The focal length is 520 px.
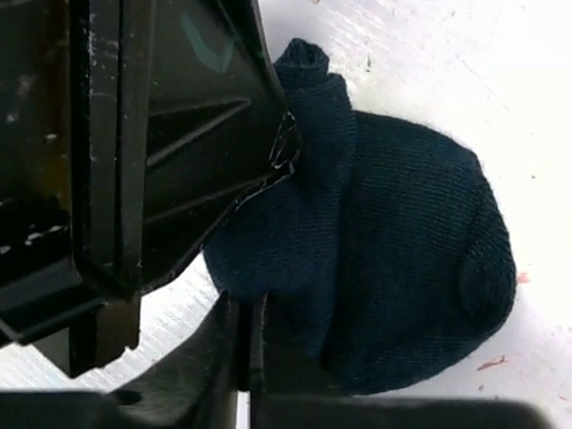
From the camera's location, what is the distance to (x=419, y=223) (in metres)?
0.15

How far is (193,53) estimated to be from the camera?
9.3 cm

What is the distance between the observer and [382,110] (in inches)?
6.20

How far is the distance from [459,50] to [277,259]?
0.08m

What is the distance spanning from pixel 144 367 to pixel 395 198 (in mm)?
98

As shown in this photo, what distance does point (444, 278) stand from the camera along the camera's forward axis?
0.15 m

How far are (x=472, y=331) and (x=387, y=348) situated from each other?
0.03 metres

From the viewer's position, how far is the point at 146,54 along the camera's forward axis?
64 mm

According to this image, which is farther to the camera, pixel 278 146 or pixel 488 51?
pixel 488 51

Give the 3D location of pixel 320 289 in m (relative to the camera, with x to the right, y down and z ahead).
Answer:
(0.010, 0.021, 0.145)

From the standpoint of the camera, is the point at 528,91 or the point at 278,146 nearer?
the point at 278,146

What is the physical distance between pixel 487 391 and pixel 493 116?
0.08m

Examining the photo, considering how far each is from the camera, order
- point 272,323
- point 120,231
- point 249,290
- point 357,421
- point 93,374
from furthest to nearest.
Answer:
point 93,374 > point 249,290 > point 272,323 > point 120,231 > point 357,421

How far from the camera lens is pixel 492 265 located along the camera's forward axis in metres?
0.15

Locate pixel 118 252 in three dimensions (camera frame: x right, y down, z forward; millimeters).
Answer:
(-24, 5, 71)

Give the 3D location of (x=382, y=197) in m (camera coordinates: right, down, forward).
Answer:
(0.028, -0.005, 0.150)

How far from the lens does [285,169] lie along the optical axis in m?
0.14

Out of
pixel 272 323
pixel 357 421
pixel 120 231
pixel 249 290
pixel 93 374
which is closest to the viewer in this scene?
pixel 357 421

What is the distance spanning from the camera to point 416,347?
14.9 cm

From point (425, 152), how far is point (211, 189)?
0.07m

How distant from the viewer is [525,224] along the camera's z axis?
15.5cm
